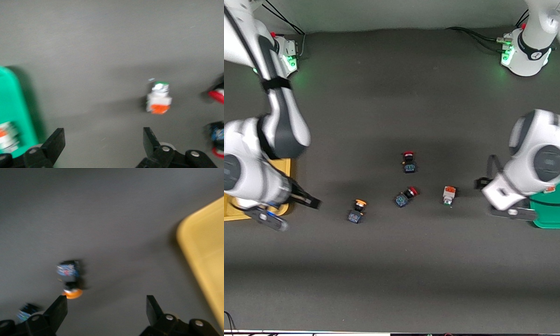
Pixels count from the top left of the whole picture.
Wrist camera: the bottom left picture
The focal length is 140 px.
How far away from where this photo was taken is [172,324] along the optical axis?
9.6 cm

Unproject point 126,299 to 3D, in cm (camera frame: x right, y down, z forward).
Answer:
(3.4, 11.4, 32.7)

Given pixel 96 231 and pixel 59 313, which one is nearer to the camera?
pixel 59 313

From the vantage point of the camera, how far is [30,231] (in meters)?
0.290

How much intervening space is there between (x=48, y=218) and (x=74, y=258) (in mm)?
101

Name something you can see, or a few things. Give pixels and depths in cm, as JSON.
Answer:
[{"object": "yellow tray", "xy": [206, 255], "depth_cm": 28.1}]

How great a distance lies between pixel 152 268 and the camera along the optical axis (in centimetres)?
30.0

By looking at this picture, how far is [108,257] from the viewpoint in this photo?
0.979 feet

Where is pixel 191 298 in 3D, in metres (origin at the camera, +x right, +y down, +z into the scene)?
(0.184, 0.109, 0.316)

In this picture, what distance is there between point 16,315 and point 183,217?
468 mm

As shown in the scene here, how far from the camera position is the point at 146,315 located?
33.8 centimetres

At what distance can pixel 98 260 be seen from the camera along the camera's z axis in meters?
0.301

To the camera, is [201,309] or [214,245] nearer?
[214,245]

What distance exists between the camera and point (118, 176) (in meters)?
0.251

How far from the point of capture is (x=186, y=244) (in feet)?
0.811

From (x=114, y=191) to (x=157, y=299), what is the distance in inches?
10.18

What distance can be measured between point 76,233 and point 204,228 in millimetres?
259

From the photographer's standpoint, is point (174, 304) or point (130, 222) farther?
point (174, 304)
